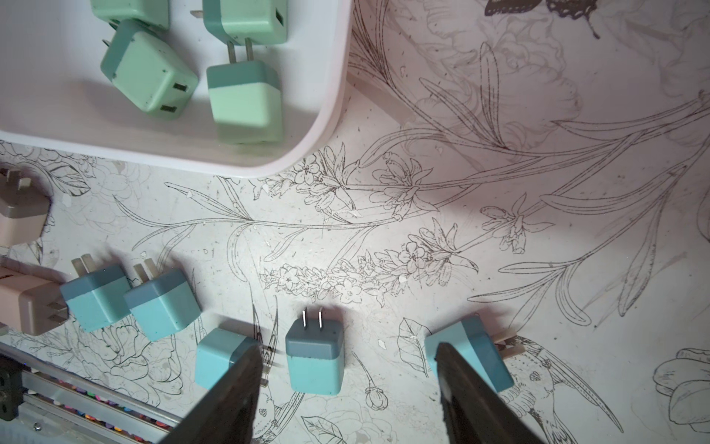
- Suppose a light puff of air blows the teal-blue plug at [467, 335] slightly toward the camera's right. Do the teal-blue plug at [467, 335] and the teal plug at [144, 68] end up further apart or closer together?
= further apart
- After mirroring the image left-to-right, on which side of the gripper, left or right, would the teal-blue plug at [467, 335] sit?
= left
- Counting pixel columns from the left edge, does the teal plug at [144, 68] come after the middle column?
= no
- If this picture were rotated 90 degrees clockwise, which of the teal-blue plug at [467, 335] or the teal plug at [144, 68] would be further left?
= the teal-blue plug
